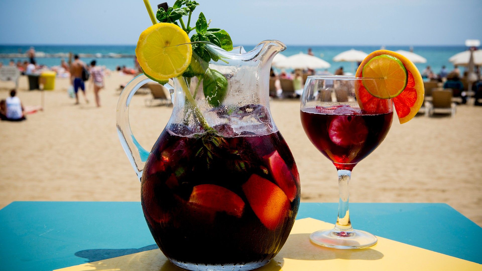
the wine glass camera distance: 76.7 centimeters
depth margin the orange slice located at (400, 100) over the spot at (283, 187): 10.4 centimeters
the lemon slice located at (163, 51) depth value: 64.6 centimeters
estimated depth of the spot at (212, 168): 64.8 centimeters
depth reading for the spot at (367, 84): 74.9 centimeters
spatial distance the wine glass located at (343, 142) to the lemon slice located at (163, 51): 24.4 centimeters
